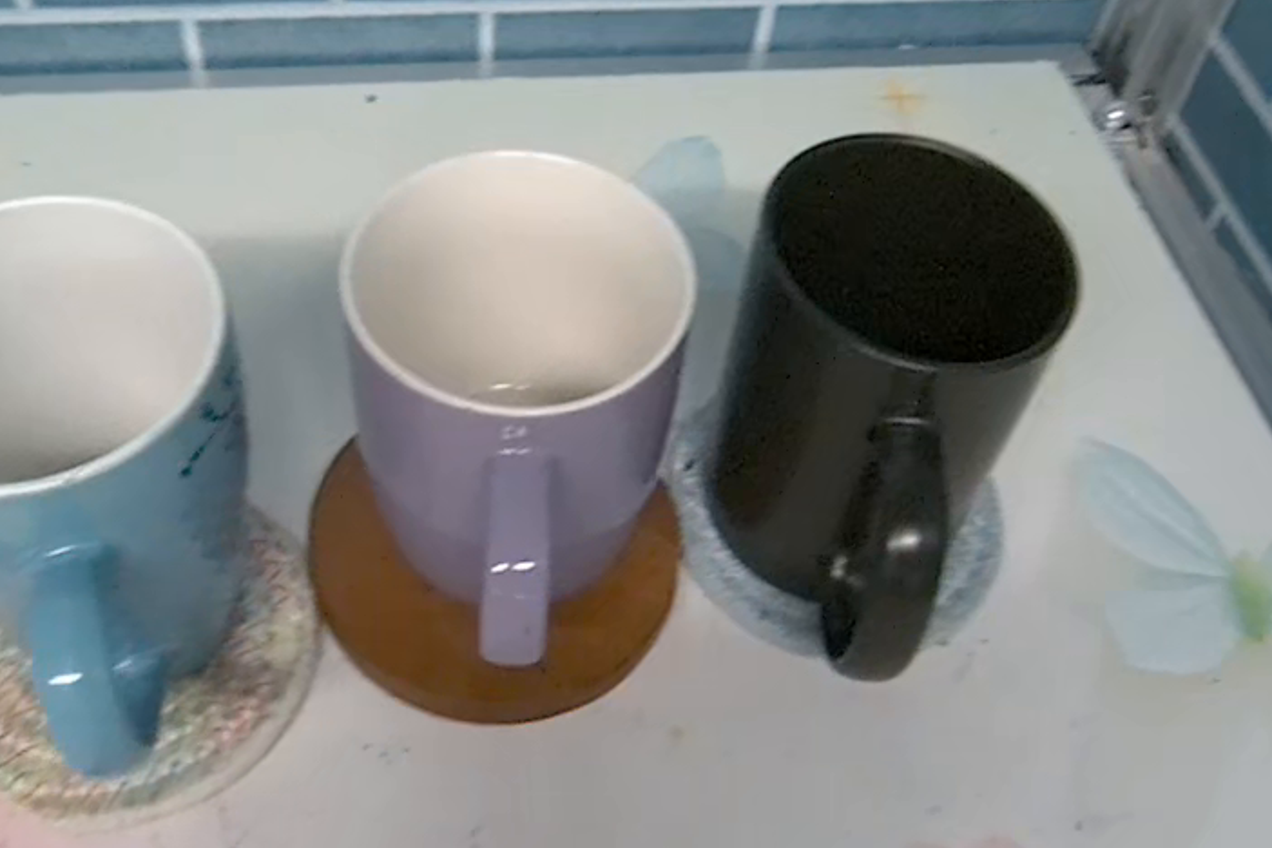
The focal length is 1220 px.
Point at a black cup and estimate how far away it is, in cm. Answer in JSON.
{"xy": [917, 274], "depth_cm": 35.3}
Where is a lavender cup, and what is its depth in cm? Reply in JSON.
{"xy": [519, 274], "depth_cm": 34.7}
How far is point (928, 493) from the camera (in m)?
0.289
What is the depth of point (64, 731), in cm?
24.3
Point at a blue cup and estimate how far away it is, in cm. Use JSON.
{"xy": [37, 403], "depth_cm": 31.5}
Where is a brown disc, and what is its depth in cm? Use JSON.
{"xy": [410, 636], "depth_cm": 34.6}
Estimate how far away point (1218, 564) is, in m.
0.388
